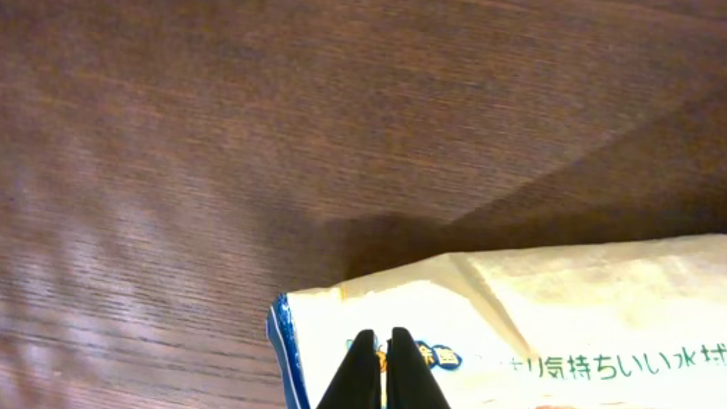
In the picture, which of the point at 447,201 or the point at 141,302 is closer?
the point at 447,201

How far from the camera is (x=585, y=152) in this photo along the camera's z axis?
0.476 ft

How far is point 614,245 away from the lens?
0.477 feet

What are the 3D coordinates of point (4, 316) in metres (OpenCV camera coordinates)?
(-0.153, 0.048, 0.201)

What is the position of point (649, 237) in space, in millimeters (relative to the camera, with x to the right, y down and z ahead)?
(98, 11, 149)

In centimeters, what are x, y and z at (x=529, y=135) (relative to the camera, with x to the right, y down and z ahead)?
(5.5, -2.3, 14.6)

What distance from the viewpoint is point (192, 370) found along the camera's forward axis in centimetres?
19.4

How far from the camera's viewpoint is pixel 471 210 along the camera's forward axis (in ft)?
0.51

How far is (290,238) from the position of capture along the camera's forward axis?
0.559 ft

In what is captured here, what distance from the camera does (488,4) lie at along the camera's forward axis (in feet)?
0.45

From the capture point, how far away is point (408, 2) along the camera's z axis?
14.2 cm

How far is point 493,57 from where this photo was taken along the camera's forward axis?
5.58 inches

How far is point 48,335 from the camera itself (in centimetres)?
20.0

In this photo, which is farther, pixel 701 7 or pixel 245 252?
pixel 245 252

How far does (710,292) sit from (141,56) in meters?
0.20

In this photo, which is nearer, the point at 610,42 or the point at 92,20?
the point at 610,42

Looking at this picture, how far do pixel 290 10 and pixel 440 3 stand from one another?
4.9 centimetres

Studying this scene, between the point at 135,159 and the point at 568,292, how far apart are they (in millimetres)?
160

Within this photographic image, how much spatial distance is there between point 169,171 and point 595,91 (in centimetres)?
15.1

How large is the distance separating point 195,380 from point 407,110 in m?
0.14

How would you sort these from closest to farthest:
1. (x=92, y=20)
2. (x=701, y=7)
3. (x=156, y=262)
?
(x=701, y=7) → (x=92, y=20) → (x=156, y=262)

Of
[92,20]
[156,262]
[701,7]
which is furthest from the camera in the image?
[156,262]

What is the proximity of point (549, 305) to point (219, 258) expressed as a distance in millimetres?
121
